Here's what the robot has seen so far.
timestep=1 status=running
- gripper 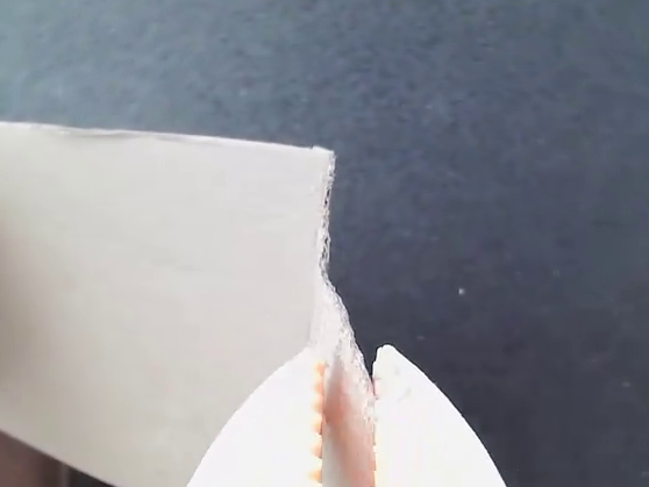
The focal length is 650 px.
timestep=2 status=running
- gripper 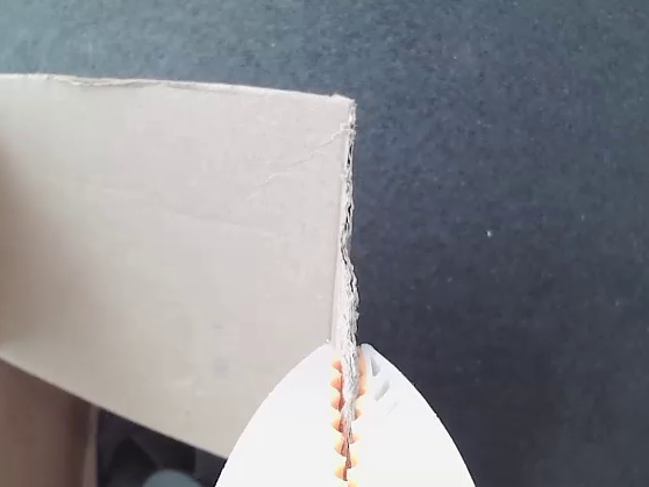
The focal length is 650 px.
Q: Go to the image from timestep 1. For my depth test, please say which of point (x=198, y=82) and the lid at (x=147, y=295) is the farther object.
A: point (x=198, y=82)
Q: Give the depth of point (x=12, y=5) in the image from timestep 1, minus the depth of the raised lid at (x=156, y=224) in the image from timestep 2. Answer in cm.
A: 22.5 cm
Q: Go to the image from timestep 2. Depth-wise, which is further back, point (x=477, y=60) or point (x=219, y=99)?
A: point (x=477, y=60)
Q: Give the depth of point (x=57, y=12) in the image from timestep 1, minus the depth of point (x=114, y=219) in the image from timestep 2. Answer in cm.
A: 20.0 cm
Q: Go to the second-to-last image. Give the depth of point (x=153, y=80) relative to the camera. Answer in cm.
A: about 35.9 cm
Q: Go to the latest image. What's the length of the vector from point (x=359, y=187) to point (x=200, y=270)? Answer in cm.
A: about 13.1 cm
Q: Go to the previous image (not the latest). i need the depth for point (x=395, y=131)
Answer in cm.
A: about 31.3 cm
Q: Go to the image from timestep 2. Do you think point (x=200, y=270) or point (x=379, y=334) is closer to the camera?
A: point (x=200, y=270)
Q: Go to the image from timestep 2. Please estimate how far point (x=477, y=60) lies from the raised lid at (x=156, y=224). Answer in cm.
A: about 18.9 cm
